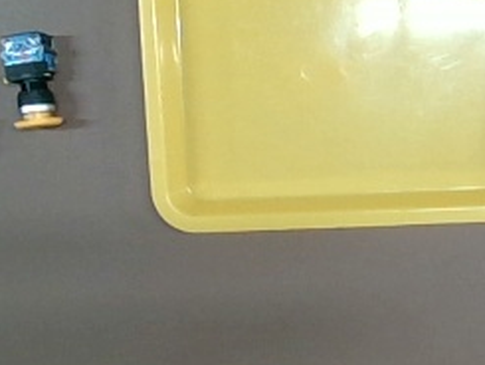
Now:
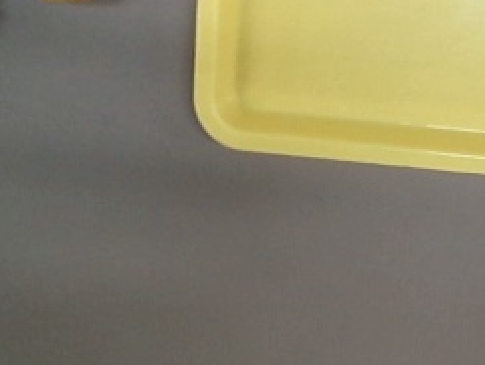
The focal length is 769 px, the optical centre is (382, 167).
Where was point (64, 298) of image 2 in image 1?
out of view
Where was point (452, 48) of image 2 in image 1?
[365, 123]
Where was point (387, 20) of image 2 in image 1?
[307, 107]
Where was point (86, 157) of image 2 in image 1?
[68, 260]
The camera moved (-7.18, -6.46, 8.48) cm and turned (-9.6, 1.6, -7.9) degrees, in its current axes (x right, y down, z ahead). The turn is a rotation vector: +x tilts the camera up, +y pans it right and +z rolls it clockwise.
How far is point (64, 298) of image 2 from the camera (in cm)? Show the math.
In image 1: out of view, so can't triangulate
Estimated depth ~ 62.1 cm
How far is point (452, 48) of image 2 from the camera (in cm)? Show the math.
In image 1: (365, 123)
Lens distortion: small
Without the rotation = (365, 123) rotated by (9.6, -1.6, 7.9) degrees = (358, -12)
Parallax in x = 358 - 452 = -94 px
Pixels from centre = 358 - 382 = -24 px
Depth = (focal length * move right - pixels from centre * move ahead) / parallax = (769 * (-7.18) - (-24) * 8.48) / (-94) = (-5521.42 - (-203.52)) / (-94) = -5317.9 / (-94) = 56.6 cm
